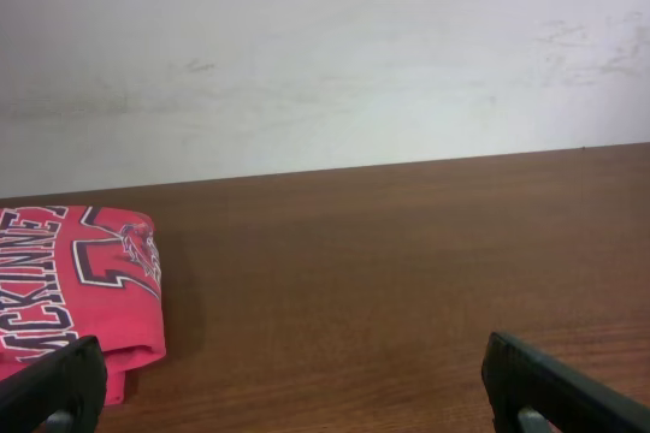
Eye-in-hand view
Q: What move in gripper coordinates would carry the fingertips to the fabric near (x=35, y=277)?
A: left 19.1 centimetres, down 9.1 centimetres and forward 16.3 centimetres
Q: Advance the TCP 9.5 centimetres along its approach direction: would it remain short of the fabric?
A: yes
